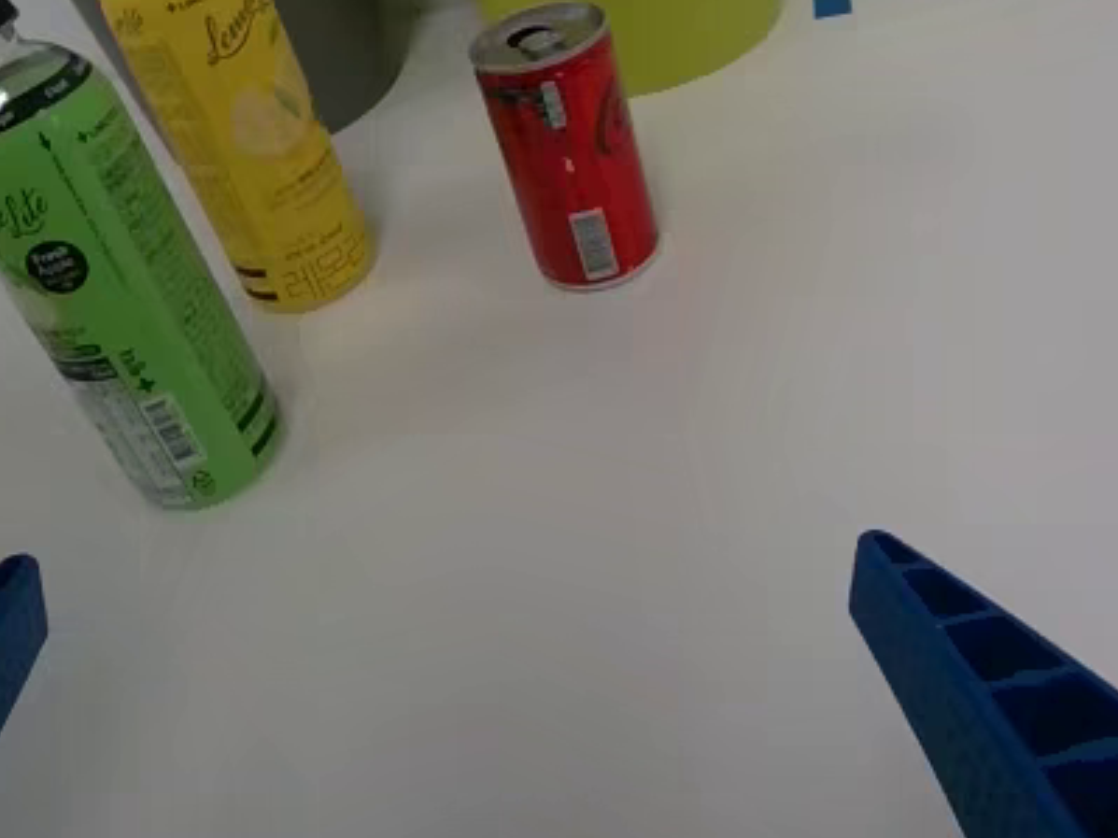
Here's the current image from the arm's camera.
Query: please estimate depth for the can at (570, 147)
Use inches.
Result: 16.0 inches
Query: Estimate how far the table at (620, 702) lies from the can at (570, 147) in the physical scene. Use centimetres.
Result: 19.5 centimetres
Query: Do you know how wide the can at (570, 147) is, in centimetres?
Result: 5.0 centimetres
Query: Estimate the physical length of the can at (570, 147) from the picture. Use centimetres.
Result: 11.3 centimetres
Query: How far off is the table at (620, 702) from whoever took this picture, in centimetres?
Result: 29.8 centimetres
